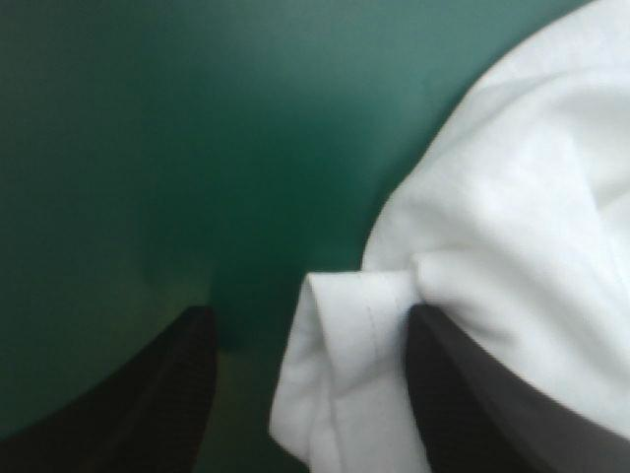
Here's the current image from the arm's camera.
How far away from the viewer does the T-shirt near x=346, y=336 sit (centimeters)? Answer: 12 cm
